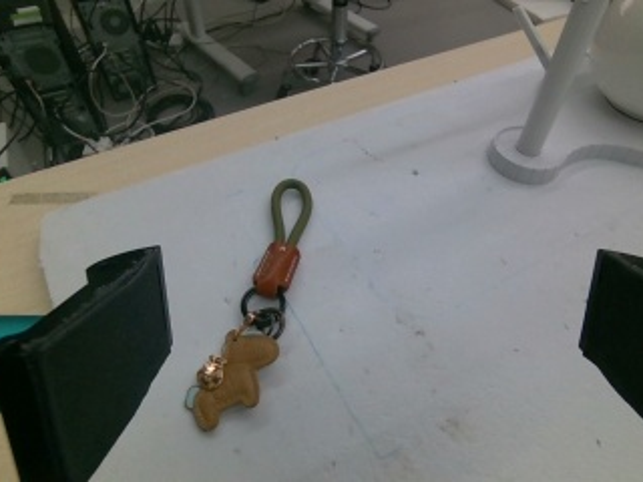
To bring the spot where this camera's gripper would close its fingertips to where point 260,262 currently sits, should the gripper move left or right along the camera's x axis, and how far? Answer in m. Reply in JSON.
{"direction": "left", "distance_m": 0.054}

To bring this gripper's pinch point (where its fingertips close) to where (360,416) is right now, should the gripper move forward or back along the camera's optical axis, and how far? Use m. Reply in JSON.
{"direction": "forward", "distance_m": 0.119}

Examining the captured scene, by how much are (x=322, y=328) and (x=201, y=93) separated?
1466 millimetres

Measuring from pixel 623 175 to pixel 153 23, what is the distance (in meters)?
1.922

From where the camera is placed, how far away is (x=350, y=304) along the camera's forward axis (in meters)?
0.276

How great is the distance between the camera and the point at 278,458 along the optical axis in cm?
21.9

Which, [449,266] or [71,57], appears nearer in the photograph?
[449,266]

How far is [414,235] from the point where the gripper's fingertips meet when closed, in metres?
0.207

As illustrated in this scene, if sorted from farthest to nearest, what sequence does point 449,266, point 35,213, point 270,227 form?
point 35,213 → point 270,227 → point 449,266

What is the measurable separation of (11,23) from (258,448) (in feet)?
4.491

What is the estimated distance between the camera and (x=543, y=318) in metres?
0.269

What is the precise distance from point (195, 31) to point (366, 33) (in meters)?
0.663

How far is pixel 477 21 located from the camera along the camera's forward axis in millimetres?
1912

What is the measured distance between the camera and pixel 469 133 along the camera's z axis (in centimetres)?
38.7

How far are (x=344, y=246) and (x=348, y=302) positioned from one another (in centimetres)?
4.5

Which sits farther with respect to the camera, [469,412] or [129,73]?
[129,73]

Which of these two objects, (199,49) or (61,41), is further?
(199,49)

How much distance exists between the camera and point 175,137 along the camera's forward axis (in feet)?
1.348

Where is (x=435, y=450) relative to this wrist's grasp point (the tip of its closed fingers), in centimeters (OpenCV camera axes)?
(4.6, 10.0, 10.8)

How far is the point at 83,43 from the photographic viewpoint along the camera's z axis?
56.95 inches

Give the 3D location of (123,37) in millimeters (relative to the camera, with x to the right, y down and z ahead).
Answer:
(-633, -653, 1403)

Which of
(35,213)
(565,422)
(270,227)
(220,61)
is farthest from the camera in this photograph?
(220,61)

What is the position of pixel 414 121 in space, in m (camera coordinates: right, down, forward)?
(0.086, -0.110, 0.398)

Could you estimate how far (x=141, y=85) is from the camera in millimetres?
1513

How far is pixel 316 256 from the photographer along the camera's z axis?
0.988ft

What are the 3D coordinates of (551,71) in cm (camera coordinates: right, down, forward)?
(16.2, -11.9, 30.0)

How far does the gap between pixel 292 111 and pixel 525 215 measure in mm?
241
